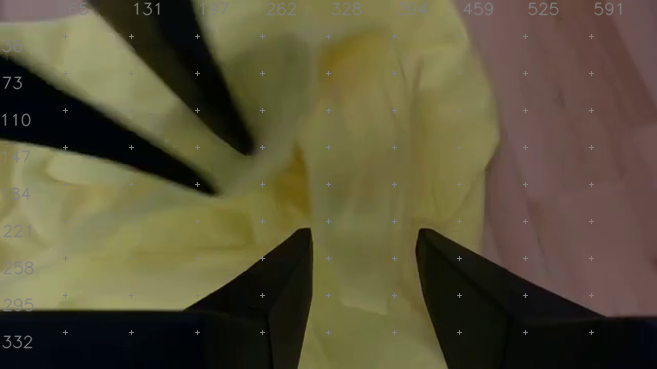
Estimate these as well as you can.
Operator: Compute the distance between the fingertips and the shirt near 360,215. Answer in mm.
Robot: Approximately 51 mm.
